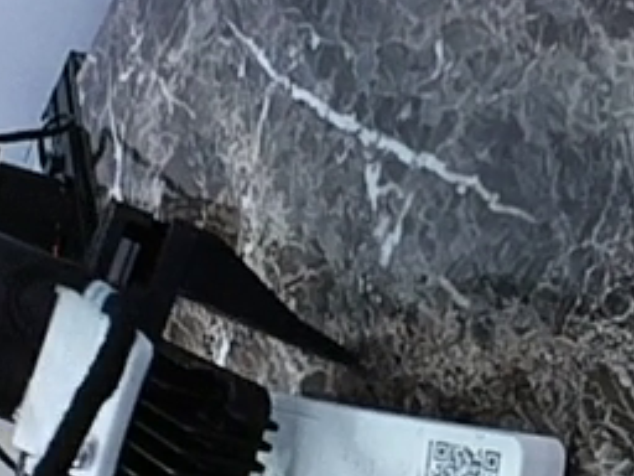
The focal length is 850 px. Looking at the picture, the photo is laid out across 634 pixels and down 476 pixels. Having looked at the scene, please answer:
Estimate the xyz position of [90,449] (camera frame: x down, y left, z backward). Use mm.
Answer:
(52, 57, -203)

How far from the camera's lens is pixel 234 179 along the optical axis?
421mm

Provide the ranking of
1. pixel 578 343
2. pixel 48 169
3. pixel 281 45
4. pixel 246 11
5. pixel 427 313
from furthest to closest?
pixel 48 169 → pixel 246 11 → pixel 281 45 → pixel 427 313 → pixel 578 343

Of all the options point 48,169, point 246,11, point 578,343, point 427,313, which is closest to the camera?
point 578,343

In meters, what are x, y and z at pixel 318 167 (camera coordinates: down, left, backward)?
(-0.030, -0.001, -0.358)

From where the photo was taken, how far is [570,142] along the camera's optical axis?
0.242 metres

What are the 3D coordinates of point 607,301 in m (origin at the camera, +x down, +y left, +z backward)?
(0.018, -0.078, -0.220)

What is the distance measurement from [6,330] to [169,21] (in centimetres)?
36.7

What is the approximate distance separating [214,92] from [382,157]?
175 millimetres

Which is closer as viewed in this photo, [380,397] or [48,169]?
[380,397]

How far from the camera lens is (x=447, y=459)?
22.8 centimetres

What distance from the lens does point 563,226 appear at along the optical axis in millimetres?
238

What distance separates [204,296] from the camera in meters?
0.255

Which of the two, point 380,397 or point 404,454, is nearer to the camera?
point 404,454

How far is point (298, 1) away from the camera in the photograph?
410 mm

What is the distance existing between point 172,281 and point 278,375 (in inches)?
4.46

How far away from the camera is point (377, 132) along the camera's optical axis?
0.327 metres

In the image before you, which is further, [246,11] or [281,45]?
[246,11]

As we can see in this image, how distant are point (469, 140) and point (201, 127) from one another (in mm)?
225

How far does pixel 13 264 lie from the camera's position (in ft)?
0.815

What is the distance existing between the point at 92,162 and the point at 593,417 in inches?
19.42

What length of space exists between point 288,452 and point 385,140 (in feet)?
0.399

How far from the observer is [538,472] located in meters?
0.211
